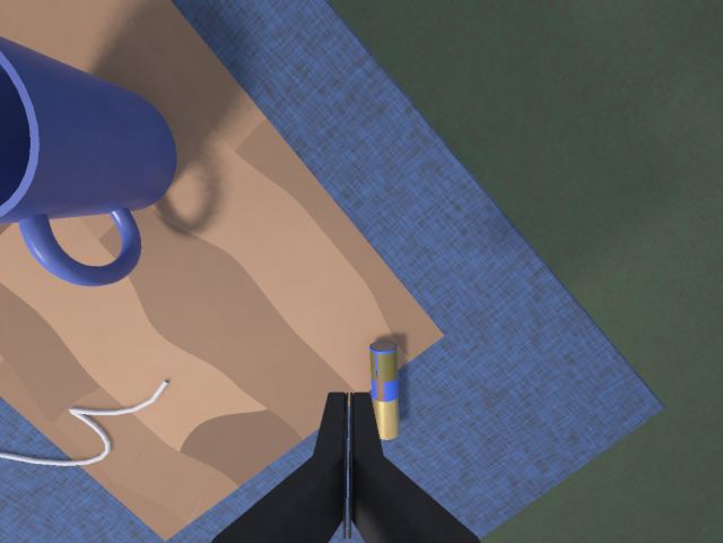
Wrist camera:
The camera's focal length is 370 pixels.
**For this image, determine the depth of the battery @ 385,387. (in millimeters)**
roughly 241mm

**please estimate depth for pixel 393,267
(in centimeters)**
roughly 24.3cm

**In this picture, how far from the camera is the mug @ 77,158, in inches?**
roughly 5.9in

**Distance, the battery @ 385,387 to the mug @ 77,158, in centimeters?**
roughly 20.1cm

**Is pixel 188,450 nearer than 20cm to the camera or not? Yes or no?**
no

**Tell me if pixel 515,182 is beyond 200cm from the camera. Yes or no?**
no

